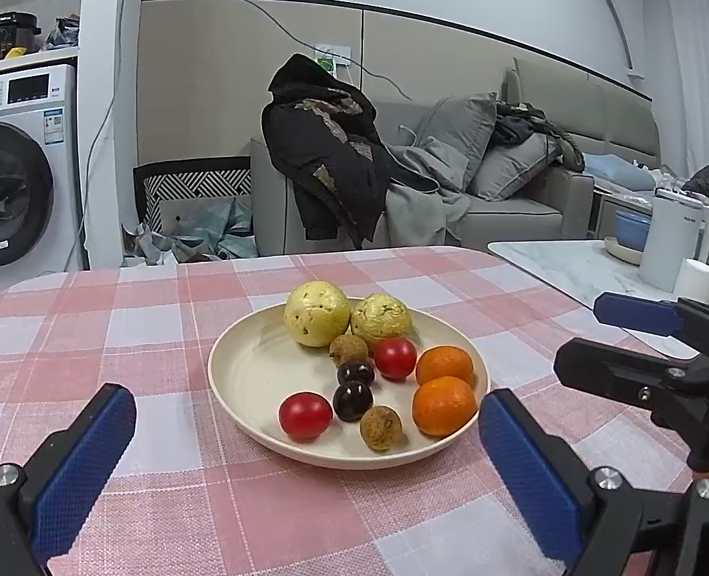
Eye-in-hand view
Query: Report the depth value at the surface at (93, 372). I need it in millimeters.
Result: I'd say 269 mm.
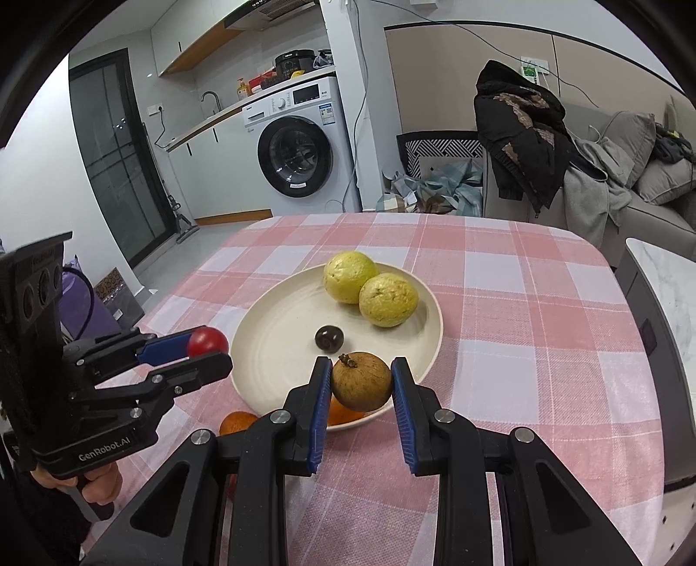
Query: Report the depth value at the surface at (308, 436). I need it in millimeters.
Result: I'd say 72 mm.
